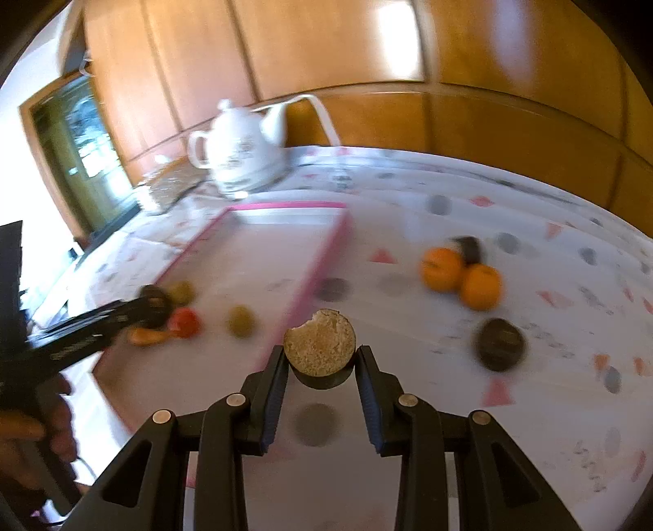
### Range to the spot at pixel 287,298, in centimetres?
The depth is 22.7 cm.

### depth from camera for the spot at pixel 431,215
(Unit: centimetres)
Maybe 28.1 cm.

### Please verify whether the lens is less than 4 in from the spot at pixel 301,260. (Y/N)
N

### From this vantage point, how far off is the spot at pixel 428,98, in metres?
It's 0.306 m away.

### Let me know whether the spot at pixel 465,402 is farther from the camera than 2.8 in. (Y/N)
Y

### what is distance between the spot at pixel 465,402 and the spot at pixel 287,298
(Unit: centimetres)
~17.1 cm

